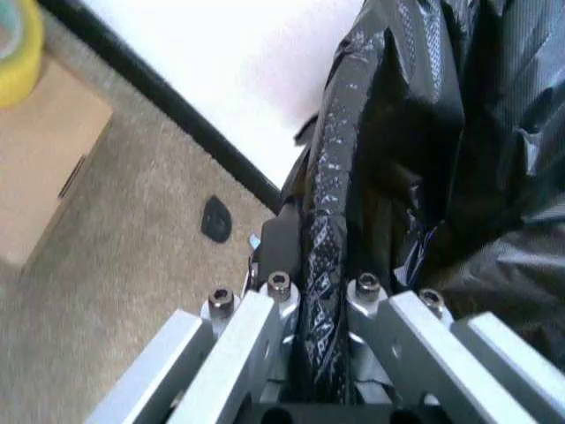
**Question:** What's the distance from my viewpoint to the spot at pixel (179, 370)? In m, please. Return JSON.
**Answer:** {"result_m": 0.071}

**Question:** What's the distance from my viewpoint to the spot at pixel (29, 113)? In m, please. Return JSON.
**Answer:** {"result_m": 0.322}

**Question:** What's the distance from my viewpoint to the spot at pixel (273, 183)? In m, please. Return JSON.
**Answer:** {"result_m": 0.565}

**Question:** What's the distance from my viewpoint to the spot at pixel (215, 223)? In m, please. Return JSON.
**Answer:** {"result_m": 0.523}

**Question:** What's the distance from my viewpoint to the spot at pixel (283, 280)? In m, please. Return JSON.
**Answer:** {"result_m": 0.094}

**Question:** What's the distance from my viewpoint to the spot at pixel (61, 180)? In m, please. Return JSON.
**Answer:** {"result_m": 0.331}

